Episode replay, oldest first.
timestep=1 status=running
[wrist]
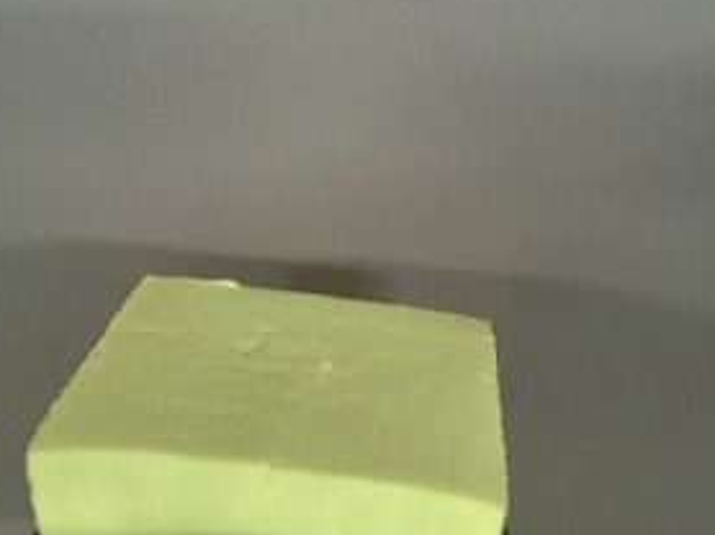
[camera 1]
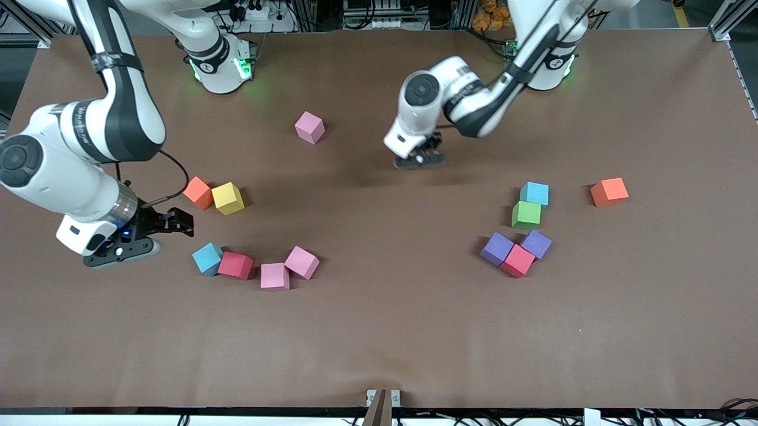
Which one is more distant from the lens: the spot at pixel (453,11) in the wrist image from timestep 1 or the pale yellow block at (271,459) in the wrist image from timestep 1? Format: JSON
{"value": "spot at pixel (453,11) in the wrist image from timestep 1"}
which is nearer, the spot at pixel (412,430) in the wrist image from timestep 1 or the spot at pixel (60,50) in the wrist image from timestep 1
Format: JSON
{"value": "spot at pixel (412,430) in the wrist image from timestep 1"}
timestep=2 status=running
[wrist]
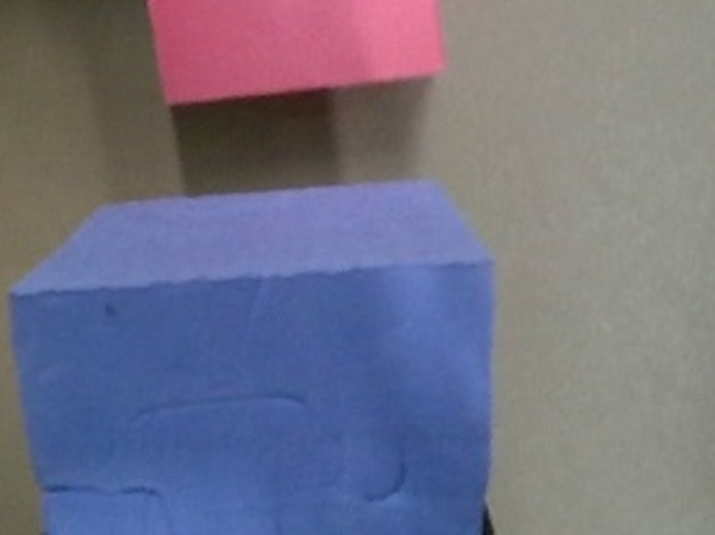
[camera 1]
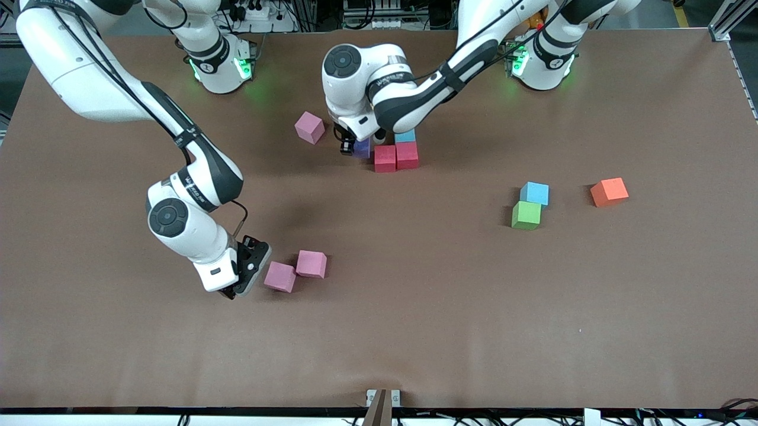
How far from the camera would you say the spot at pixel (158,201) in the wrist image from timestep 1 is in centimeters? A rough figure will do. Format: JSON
{"value_cm": 22}
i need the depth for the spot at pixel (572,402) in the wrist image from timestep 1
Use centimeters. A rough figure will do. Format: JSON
{"value_cm": 23}
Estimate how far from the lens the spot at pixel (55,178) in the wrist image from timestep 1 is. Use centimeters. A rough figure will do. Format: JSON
{"value_cm": 22}
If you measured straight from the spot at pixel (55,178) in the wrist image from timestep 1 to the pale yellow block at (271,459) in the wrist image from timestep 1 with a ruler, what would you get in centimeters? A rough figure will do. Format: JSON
{"value_cm": 11}
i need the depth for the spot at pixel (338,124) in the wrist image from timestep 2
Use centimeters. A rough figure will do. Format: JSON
{"value_cm": 26}
